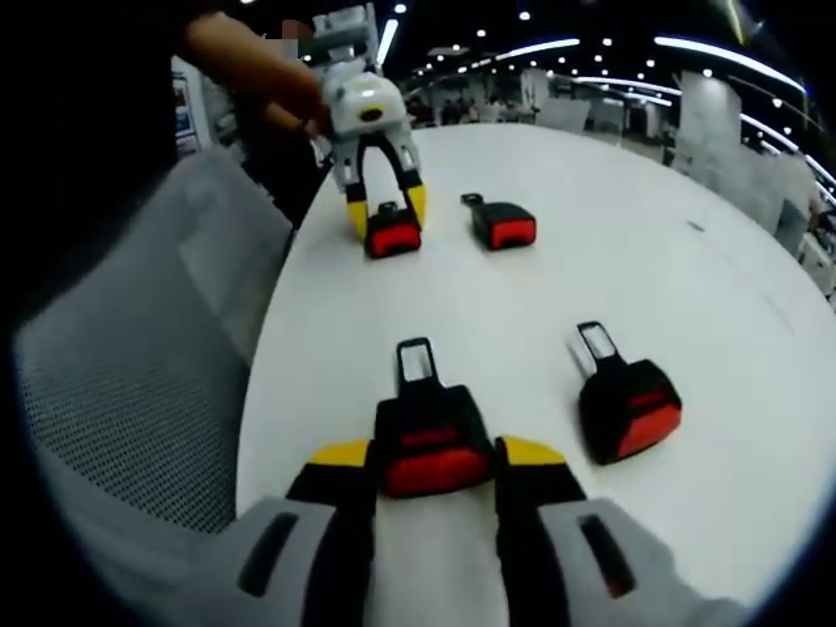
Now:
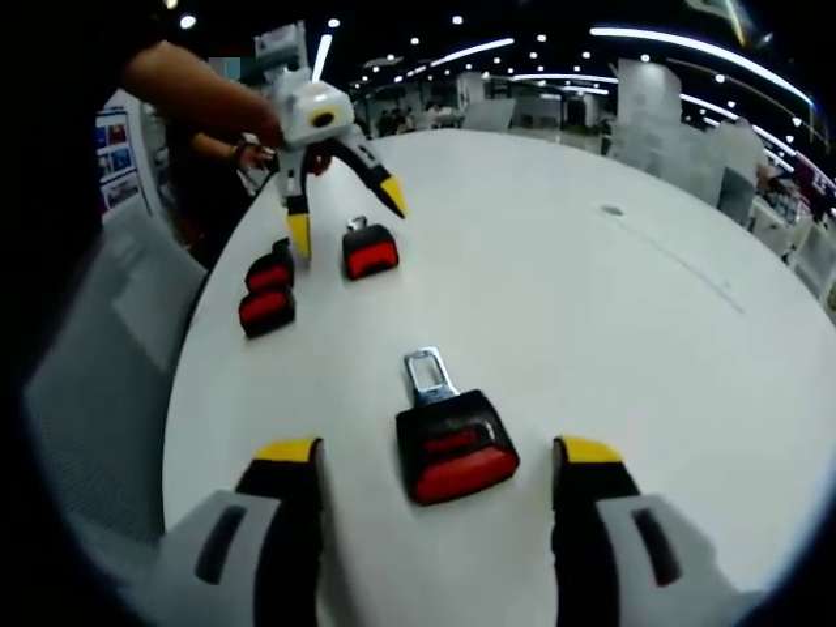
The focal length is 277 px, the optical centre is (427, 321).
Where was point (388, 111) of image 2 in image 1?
[452, 101]
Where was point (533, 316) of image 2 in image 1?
[657, 308]
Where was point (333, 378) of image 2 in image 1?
[496, 342]
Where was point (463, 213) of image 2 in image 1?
[573, 206]
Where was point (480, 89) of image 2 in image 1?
[544, 87]
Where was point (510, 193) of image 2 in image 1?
[607, 195]
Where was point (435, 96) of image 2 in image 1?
[499, 89]
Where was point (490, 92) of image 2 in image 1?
[554, 91]
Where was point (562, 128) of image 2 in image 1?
[623, 135]
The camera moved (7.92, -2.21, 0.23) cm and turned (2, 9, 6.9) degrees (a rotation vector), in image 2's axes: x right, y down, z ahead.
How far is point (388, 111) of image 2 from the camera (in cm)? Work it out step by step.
Match in image 1: (452, 101)
Lens distortion: too large to triangulate
Depth by eye ≈ 474.2 cm
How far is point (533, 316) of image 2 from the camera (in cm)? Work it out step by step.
Match in image 1: (657, 308)
Lens distortion: too large to triangulate
Depth by eye ≈ 19.4 cm
